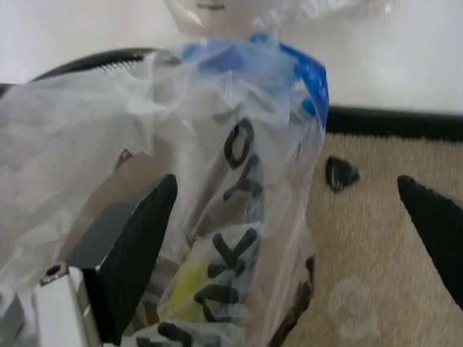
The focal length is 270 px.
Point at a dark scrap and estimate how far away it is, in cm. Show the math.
Location: (340, 173)
Edge pixels: (325, 179), (351, 164)
Apparent size = sqrt((351 - 325)^2 + (179 - 164)^2) = 30 px
True size: about 5.3 cm
Distance from the camera = focal length * true size / apparent size = 270 * 5.3 / 30 = 47.7 cm
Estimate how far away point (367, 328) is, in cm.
35.3
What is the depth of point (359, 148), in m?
0.49
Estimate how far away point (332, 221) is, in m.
0.43
